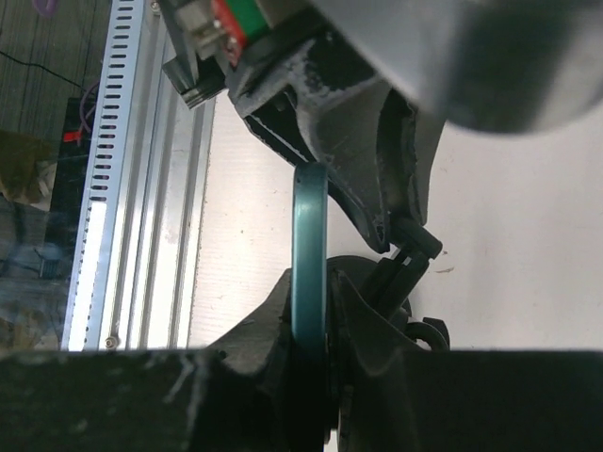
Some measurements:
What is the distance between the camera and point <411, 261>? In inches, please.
6.4 in.
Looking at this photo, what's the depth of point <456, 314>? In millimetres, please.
359 mm.
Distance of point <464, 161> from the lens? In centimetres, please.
37.5 cm.
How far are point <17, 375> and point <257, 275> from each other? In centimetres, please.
35.6 cm.
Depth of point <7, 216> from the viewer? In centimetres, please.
124.1 cm.
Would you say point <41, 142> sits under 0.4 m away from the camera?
No.
